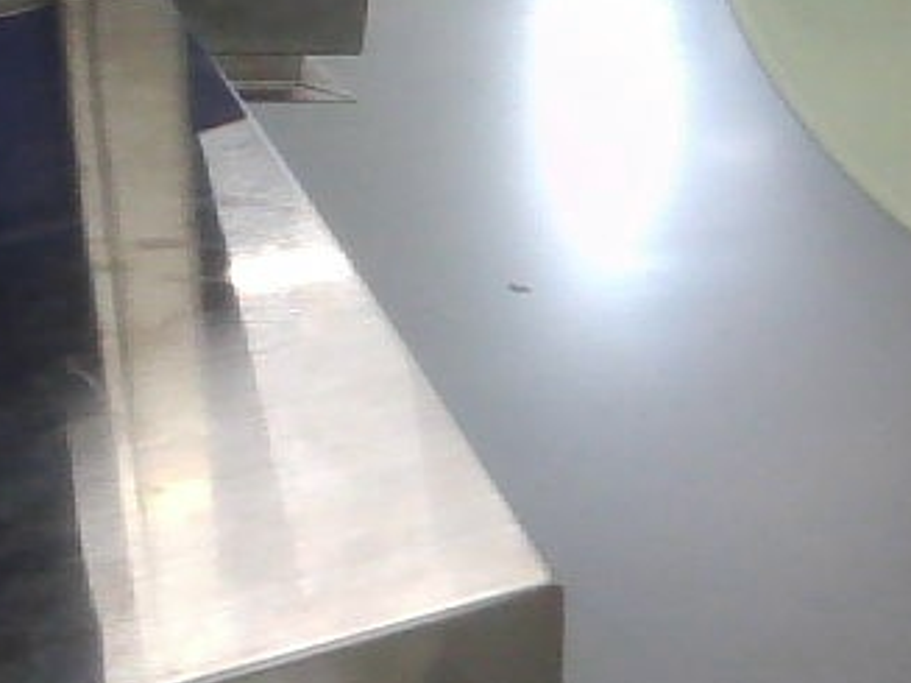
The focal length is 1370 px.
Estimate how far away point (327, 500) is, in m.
0.328
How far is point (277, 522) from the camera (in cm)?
32.1
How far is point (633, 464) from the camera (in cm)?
167.5
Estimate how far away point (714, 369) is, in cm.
188.4
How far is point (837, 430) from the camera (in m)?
1.716
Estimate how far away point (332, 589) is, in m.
0.298
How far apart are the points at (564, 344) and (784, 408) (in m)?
0.330
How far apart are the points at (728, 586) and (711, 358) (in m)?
0.493
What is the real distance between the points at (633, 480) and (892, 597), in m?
0.338
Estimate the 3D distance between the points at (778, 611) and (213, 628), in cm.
125.3
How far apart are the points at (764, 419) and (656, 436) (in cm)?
14.5
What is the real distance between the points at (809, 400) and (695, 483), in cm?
25.1
